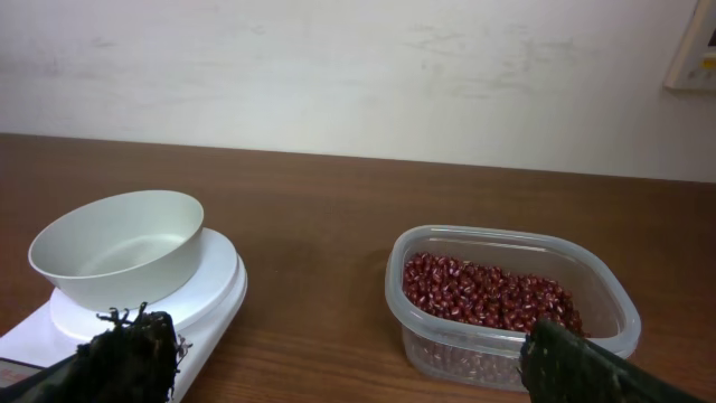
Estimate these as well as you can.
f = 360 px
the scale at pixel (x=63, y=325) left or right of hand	left
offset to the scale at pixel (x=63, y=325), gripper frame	left by 21.5 cm, down by 12.2 cm and forward by 12.9 cm
